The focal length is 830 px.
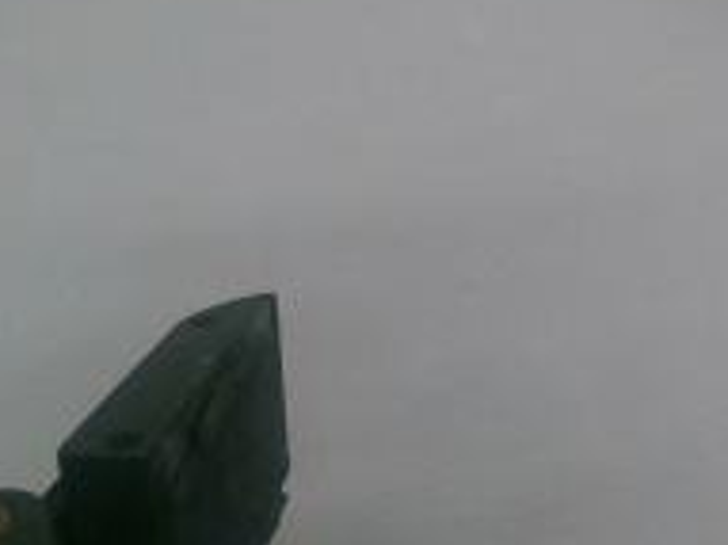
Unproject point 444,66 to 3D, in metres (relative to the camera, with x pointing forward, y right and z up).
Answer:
(0.196, 0.019, 0.048)

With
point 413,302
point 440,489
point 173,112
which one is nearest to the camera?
point 440,489

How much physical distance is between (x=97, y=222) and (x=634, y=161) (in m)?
0.111

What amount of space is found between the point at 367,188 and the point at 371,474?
0.063 metres

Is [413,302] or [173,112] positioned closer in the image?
[413,302]

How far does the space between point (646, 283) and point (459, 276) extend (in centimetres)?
3.7

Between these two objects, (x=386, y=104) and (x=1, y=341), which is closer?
(x=1, y=341)

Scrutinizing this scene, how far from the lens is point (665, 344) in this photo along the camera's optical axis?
0.482 ft

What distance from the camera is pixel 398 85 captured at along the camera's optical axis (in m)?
0.190

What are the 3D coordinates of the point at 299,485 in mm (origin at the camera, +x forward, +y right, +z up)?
(129, -10, -34)

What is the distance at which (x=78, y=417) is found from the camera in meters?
0.136

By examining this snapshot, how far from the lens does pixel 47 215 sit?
163 mm

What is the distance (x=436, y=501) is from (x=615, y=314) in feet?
0.169

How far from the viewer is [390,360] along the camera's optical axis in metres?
0.144

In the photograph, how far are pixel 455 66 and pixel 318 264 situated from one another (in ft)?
0.223

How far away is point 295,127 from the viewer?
0.180 meters

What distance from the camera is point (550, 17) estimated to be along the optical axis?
21.1 centimetres

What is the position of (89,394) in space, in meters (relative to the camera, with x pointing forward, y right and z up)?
(0.139, -0.044, -0.020)

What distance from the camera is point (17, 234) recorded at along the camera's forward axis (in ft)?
0.524

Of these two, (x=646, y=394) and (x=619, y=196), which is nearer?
(x=646, y=394)

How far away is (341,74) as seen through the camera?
192mm

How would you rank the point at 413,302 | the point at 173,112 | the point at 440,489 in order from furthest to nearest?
the point at 173,112 → the point at 413,302 → the point at 440,489

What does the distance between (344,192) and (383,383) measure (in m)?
0.045
